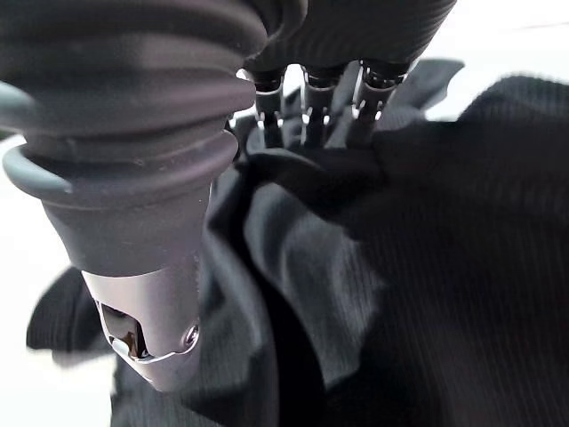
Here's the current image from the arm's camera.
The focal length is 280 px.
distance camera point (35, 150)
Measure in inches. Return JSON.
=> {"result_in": 2.1}
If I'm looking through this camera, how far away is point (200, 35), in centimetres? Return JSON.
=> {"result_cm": 4.9}
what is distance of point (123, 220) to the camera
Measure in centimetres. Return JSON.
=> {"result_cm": 6.2}
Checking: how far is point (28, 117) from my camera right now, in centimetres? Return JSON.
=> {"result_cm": 4.7}
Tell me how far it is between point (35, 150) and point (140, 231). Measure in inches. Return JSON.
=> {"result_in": 1.0}
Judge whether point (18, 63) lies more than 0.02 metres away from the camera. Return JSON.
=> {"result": true}
